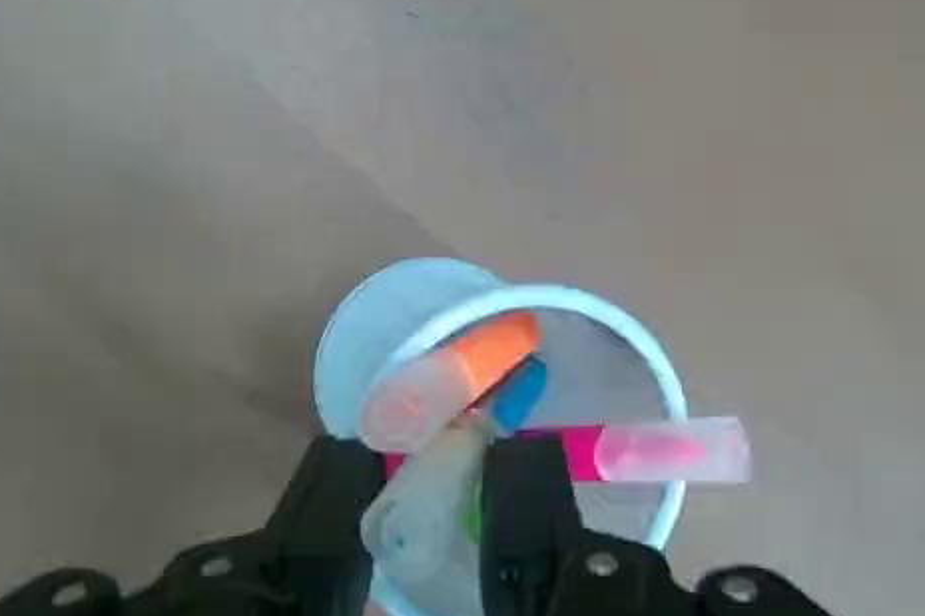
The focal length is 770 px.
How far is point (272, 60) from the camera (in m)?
0.244
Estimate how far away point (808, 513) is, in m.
0.333
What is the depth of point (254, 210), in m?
0.246
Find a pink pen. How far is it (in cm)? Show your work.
Pixel: (692, 449)
Opposite edges: (634, 423), (634, 481)
Span in the image = 481 - 423 = 58 px
Actual span ≈ 1.4 cm
Distance = focal length · actual span / span in the image = 770 · 1.4 / 58 = 18.6 cm
